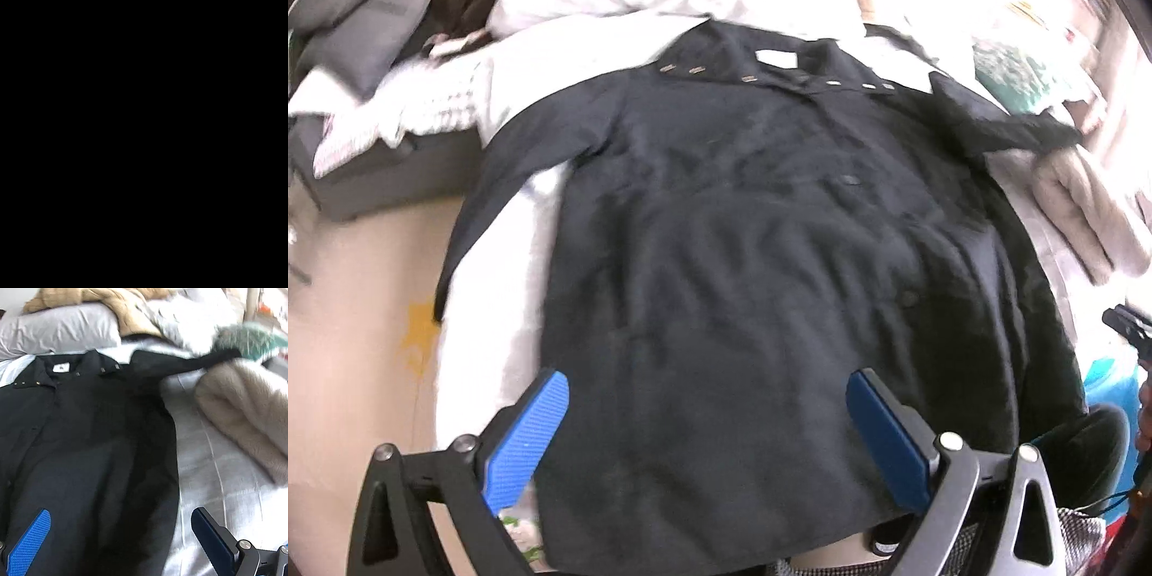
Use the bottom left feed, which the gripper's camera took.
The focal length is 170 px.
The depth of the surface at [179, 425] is 34.8 centimetres.
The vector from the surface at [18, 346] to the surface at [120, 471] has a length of 79.2 centimetres.
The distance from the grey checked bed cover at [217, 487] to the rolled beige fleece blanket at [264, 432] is 12.0 centimetres.
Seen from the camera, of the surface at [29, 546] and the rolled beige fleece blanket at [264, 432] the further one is the rolled beige fleece blanket at [264, 432].
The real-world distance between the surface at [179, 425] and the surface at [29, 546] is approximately 32.7 centimetres.
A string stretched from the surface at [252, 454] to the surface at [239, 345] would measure 62.0 centimetres.
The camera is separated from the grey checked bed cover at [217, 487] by 24.6 centimetres.
